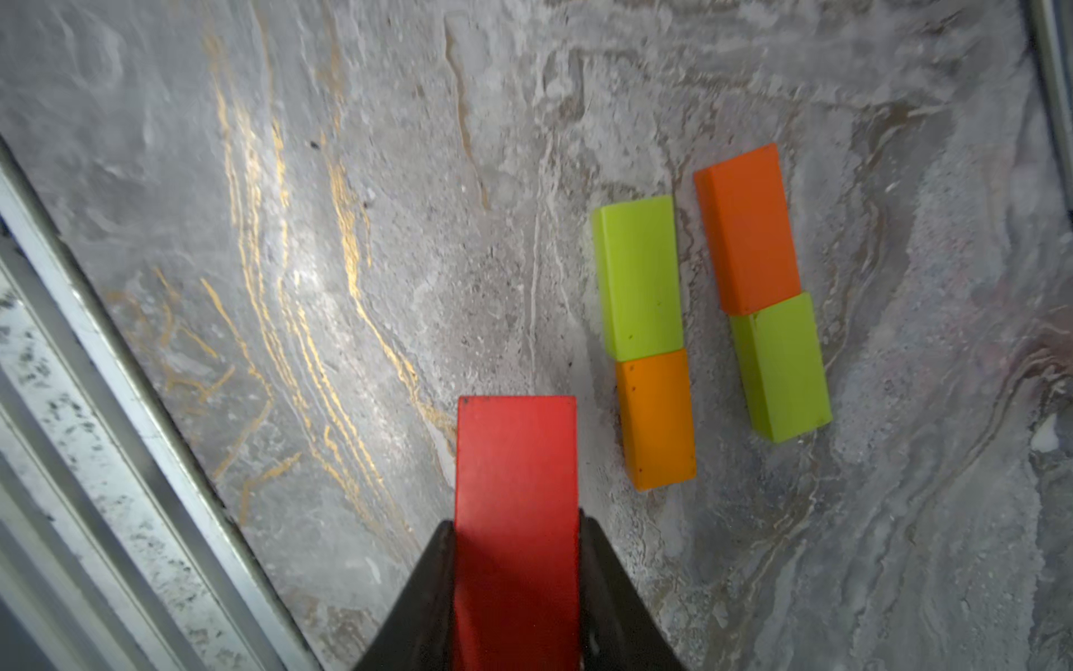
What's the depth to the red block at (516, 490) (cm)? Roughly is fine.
8 cm
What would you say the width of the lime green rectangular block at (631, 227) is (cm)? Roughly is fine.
3 cm
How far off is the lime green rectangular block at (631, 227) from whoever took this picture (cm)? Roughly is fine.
15 cm
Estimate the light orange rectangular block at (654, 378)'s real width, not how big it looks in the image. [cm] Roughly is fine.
3 cm
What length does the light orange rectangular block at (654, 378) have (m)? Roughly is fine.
0.06 m
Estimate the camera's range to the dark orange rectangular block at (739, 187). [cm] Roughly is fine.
15 cm
